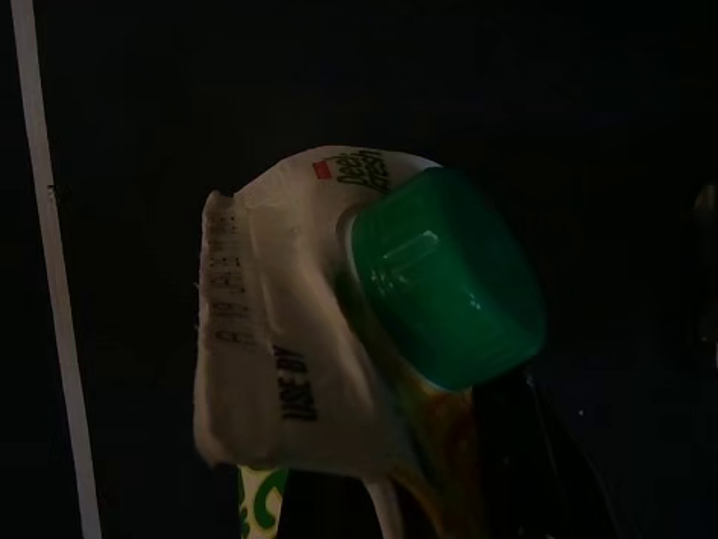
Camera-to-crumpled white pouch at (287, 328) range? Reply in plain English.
In this image, the depth of the crumpled white pouch at (287, 328) is roughly 6.7 centimeters.
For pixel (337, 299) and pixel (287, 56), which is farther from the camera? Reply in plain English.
Out of pixel (337, 299) and pixel (287, 56), the one further from the camera is pixel (287, 56).
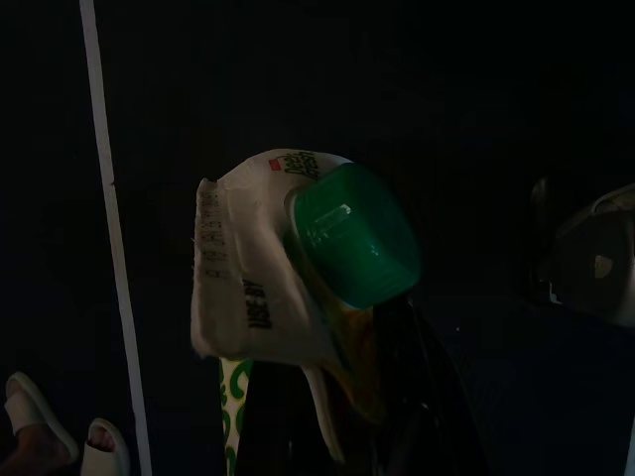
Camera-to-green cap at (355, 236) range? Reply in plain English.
In this image, the depth of the green cap at (355, 236) is roughly 6.5 centimeters.
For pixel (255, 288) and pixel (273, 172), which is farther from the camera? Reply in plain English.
Out of pixel (255, 288) and pixel (273, 172), the one further from the camera is pixel (273, 172).
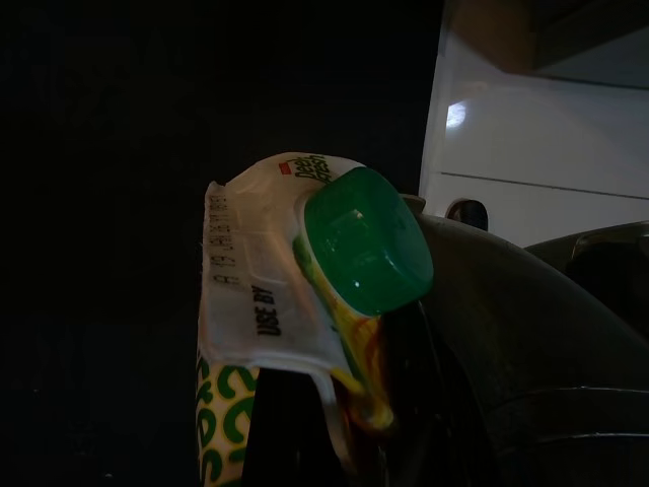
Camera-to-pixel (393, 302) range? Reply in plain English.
In this image, the depth of pixel (393, 302) is roughly 7.1 centimeters.
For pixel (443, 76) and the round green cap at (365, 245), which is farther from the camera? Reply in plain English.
Out of pixel (443, 76) and the round green cap at (365, 245), the one further from the camera is pixel (443, 76).
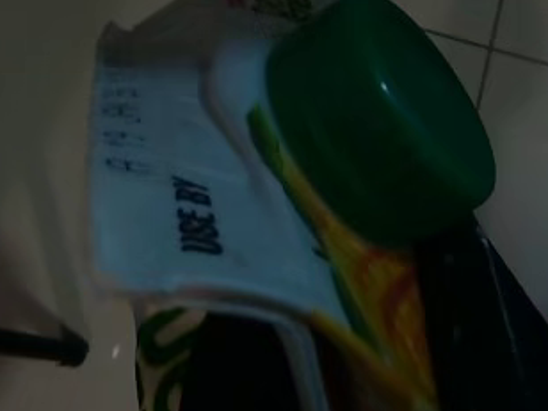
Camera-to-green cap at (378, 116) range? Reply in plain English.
In this image, the depth of the green cap at (378, 116) is roughly 6.5 centimeters.
